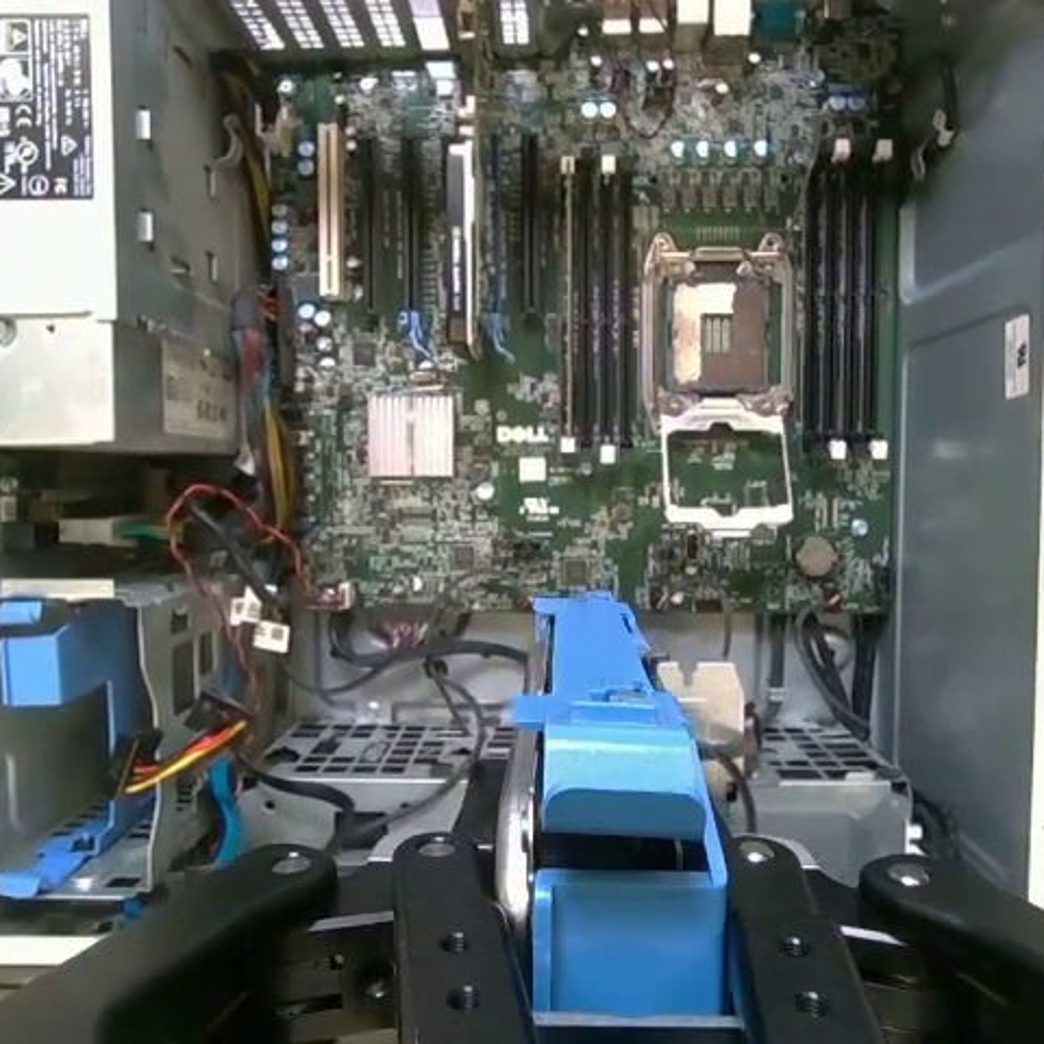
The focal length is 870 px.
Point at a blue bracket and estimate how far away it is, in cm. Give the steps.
Location: (629, 945)
Edge pixels: (540, 812), (709, 800)
Size in the image = sqrt((709 - 540)^2 + (812 - 800)^2) = 169 px
Actual size: about 2.1 cm
Distance from the camera = focal length * actual size / size in the image = 870 * 2.1 / 169 = 10.8 cm
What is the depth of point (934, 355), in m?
0.409
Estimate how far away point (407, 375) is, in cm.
45.0
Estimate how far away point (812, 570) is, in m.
0.450
